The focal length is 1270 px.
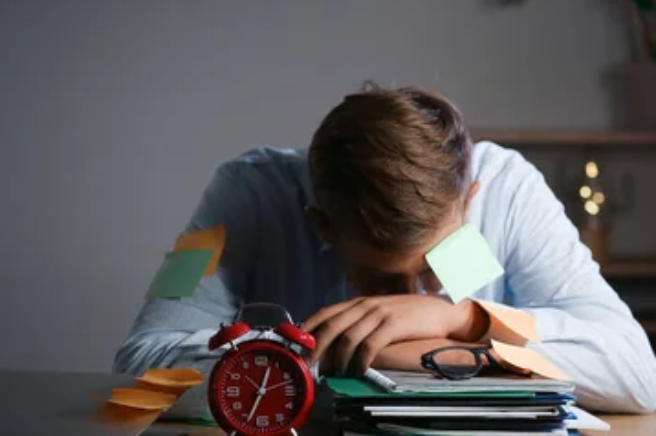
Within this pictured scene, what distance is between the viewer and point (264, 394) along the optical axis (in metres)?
1.30

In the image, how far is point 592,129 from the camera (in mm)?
3991

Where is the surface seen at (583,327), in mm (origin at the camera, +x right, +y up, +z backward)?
(334, -143, -1650)

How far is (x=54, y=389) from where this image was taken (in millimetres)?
1443

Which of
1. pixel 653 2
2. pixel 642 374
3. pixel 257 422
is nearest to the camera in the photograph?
pixel 257 422

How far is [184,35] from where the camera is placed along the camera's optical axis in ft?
13.4

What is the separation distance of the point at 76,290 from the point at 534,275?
246cm

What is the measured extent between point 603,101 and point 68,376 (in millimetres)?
2793

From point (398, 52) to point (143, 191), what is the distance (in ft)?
3.02

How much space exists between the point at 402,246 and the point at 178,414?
1.17ft

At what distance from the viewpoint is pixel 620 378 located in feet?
5.20

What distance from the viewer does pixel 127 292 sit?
409 centimetres

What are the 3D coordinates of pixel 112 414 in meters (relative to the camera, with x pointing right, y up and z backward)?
(-0.23, -0.21, -1.35)

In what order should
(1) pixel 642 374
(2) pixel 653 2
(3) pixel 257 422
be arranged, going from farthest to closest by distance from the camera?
(2) pixel 653 2, (1) pixel 642 374, (3) pixel 257 422

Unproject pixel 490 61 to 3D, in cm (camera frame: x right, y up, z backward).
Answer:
(51, 49, -401)

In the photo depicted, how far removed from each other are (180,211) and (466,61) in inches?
40.3

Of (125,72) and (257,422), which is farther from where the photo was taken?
(125,72)

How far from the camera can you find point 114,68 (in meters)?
4.09

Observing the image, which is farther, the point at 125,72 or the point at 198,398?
the point at 125,72

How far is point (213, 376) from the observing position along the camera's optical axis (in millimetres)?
1296

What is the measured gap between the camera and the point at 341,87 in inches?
159

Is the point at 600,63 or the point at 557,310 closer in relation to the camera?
the point at 557,310

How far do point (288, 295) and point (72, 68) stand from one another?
228 cm
